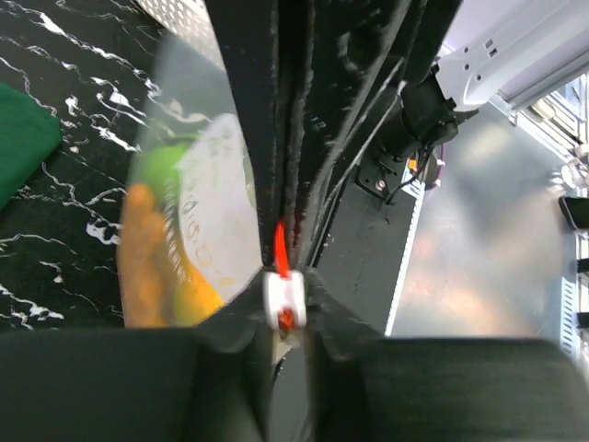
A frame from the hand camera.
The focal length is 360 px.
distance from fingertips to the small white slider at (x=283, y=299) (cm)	5
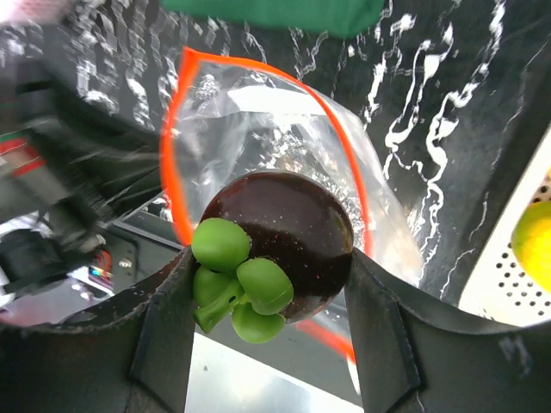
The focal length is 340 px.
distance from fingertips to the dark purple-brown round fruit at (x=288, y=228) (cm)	3
